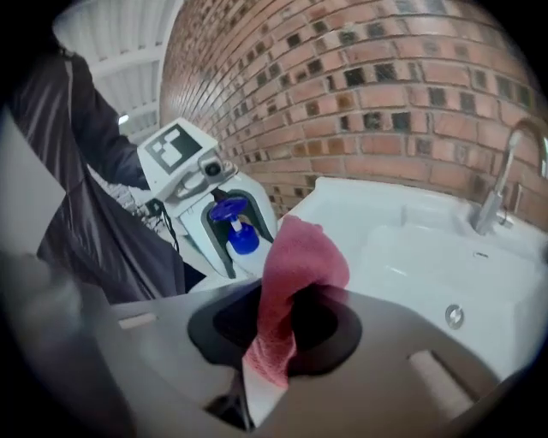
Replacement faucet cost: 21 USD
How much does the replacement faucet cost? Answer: The replacement faucet costs 21 USD.
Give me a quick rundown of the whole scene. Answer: A gripper is at a white sink set against a brick wall, with a reddish-pink cloth at its front. On the left, a person in dark clothing stands by another white device with a black-and-white marker and a blue part on it.
How far is the cloth at pixel x=300, y=256 from me, looking through this camera? In centimetres, please. No need to be exact. Just the number. Answer: 8
Camera distance of the point at x=259, y=101? In centimetres, please. No need to be exact. Just the number. Answer: 42
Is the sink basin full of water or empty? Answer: The basin looks empty.
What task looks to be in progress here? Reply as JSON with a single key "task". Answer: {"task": "handling a cloth with the gripper next to a sink"}
